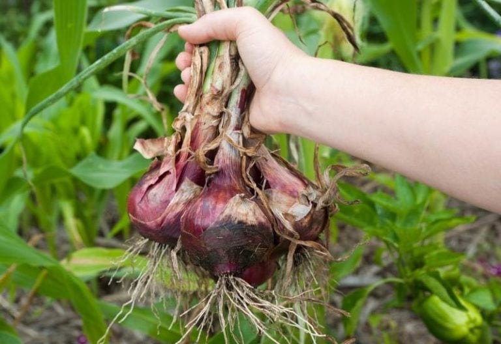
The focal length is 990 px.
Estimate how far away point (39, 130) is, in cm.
137.5
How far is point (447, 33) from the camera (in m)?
1.46
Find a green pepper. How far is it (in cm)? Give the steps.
Location: (453, 321)
Edge pixels: (418, 307), (485, 337)
Size in the image = √((485 - 418)² + (337 - 307)²) = 73 px
Actual size ≈ 8.1 cm
Depth = focal length · actual size / size in the image = 990 · 8.1 / 73 = 109.8 cm
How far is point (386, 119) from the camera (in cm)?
77.0
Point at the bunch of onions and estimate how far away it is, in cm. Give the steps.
Location: (228, 211)
Edge pixels: (228, 273), (244, 76)
Size in the image = √((244 - 228)² + (273 - 76)²) = 198 px
Actual size ≈ 16.3 cm
Depth = focal length · actual size / size in the image = 990 · 16.3 / 198 = 81.5 cm
